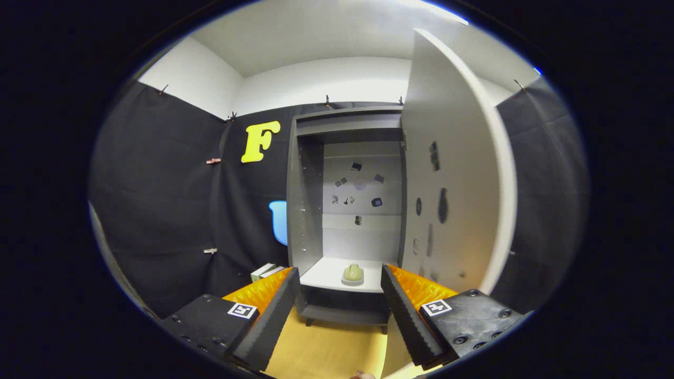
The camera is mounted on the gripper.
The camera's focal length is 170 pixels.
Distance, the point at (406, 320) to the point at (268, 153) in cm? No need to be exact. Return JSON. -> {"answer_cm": 110}
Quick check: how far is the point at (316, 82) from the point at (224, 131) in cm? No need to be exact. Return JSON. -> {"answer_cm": 85}
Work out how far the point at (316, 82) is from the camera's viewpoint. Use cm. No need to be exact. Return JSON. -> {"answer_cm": 110}
